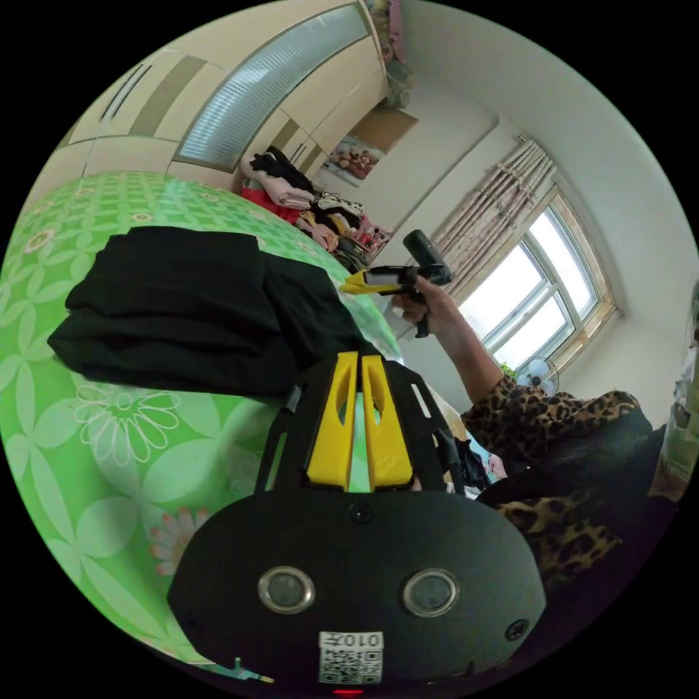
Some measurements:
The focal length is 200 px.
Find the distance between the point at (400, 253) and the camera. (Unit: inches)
69
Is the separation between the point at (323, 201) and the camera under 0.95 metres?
nope
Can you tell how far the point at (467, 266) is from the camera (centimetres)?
155
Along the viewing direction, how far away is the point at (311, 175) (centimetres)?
141
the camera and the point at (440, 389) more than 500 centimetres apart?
nope
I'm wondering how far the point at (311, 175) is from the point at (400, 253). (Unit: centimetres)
113
